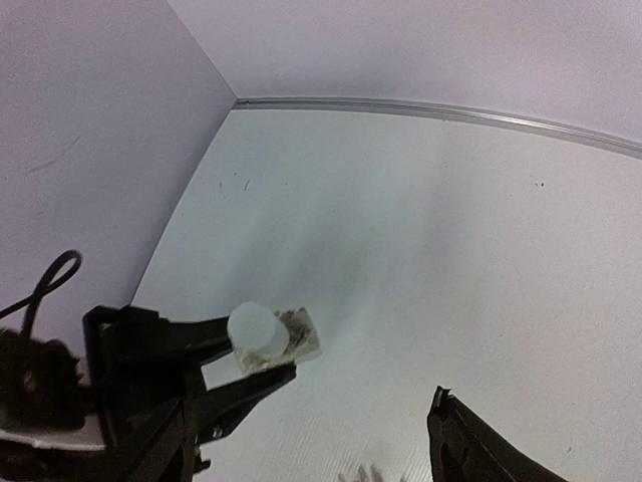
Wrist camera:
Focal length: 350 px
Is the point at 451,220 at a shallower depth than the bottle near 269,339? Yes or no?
No

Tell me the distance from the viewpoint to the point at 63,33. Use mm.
378

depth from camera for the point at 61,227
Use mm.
474

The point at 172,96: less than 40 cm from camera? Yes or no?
No

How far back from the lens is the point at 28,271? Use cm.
43.0

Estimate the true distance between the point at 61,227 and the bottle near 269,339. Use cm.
52.6

